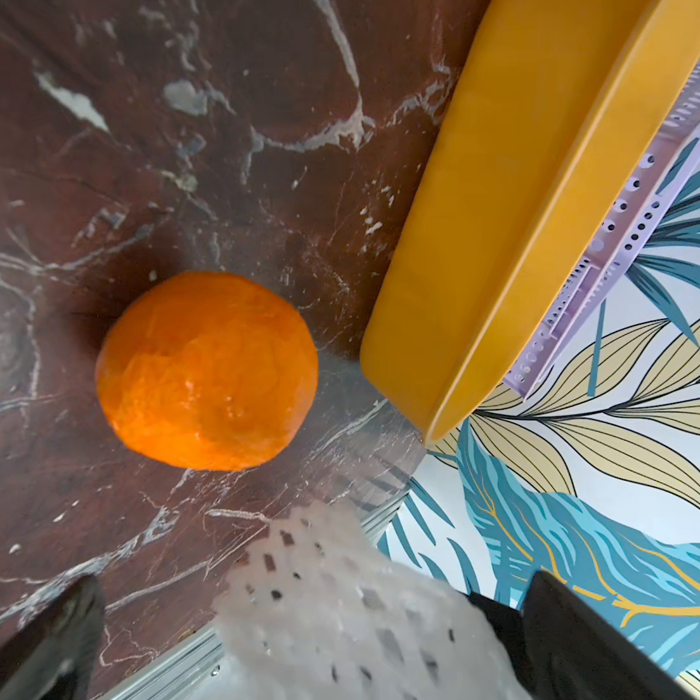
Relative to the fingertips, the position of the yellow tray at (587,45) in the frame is higher.
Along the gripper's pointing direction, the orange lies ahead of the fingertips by 30 millimeters.
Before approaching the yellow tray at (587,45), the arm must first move 97 millimeters to the right and 110 millimeters up.
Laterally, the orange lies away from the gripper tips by 27 millimeters to the left.
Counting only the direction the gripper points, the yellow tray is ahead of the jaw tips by 118 millimeters.
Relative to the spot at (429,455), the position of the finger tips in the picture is lower.
